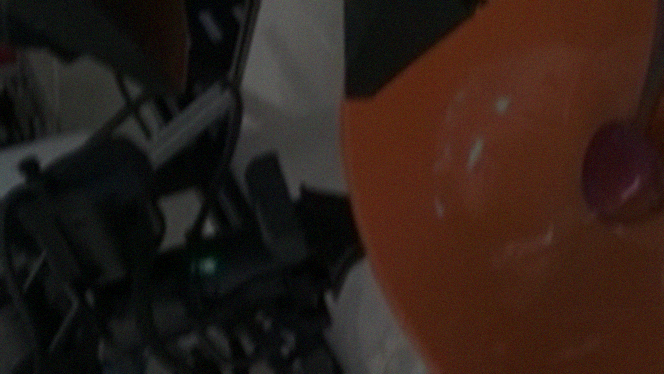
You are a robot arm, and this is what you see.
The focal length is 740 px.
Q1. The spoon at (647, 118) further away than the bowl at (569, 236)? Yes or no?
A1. No.

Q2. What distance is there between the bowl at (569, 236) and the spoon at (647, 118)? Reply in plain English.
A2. Looks like 0.079 metres.

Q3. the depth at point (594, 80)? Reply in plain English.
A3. 0.324 metres or so.

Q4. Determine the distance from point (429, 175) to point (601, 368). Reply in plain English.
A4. Around 0.118 metres.

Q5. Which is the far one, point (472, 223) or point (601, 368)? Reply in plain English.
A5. Looks like point (472, 223).

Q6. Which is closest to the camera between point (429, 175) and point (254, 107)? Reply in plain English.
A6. Point (429, 175), it seems.

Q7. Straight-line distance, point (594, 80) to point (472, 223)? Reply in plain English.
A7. Approximately 0.087 metres.

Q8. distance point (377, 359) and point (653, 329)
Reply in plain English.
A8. That's roughly 0.340 metres.

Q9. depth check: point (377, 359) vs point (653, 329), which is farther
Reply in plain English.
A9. My answer is point (377, 359).

